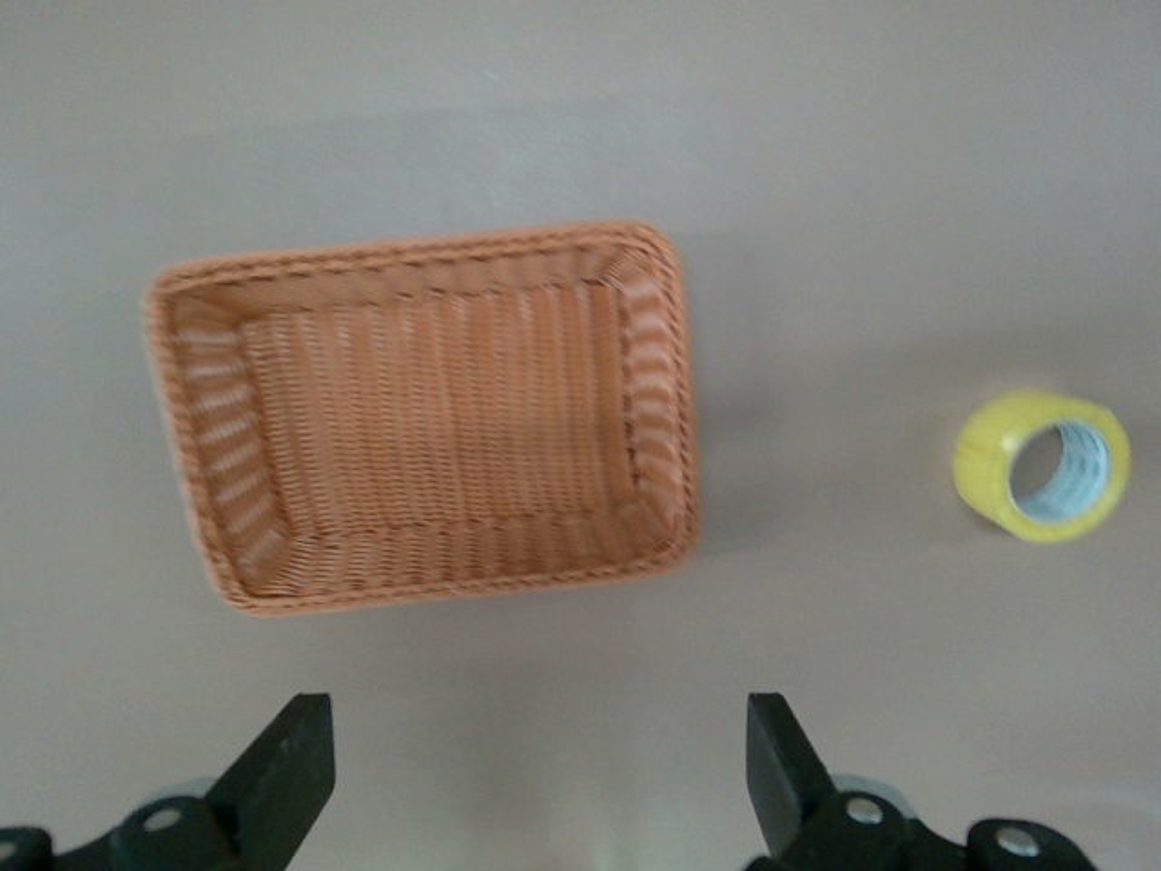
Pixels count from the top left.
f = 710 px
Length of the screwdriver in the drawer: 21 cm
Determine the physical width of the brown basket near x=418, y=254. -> 9.4 inches.
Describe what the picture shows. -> An empty orange-brown woven basket and a yellow roll of tape lie on a plain grey surface, with two black gripper fingers at the bottom edge.
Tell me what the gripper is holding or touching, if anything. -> The gripper isn't holding or touching anything.
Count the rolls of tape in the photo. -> There is one roll of tape.
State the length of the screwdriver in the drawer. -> The screwdriver in the drawer is 21 cm long.
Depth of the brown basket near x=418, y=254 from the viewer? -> 17.4 inches.
